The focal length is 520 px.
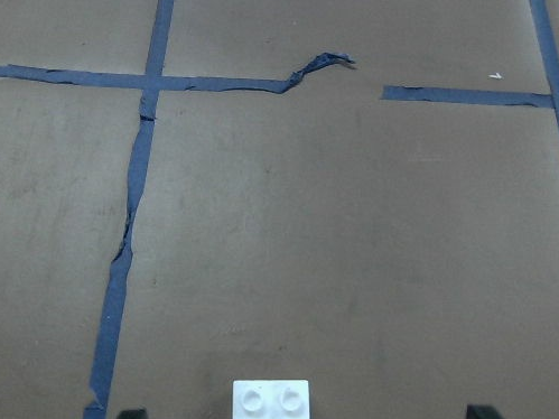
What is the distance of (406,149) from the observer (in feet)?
0.957

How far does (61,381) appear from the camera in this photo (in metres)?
0.231

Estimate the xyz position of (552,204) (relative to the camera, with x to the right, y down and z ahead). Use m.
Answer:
(0.146, -0.003, 0.279)

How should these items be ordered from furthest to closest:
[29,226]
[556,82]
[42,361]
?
[556,82] → [29,226] → [42,361]

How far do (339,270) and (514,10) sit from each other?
0.216 m

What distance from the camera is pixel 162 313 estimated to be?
0.808 ft

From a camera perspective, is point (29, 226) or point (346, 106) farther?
point (346, 106)

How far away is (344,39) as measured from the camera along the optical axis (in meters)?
0.326

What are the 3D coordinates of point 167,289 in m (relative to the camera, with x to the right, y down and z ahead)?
(-0.055, 0.039, 0.252)

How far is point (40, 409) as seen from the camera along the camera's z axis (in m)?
0.225

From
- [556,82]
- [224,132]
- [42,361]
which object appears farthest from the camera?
[556,82]

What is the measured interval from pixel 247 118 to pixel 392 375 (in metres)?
0.159

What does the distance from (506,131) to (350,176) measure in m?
0.096

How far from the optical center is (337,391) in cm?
23.3

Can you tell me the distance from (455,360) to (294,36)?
210 mm

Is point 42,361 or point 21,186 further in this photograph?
point 21,186

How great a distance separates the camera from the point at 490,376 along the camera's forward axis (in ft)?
0.781

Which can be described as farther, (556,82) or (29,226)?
(556,82)

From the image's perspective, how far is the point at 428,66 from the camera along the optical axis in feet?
1.044

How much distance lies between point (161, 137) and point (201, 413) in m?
0.149

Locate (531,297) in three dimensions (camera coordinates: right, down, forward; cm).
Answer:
(12.4, 4.3, 25.6)

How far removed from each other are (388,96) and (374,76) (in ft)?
0.053

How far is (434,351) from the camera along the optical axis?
24.2cm
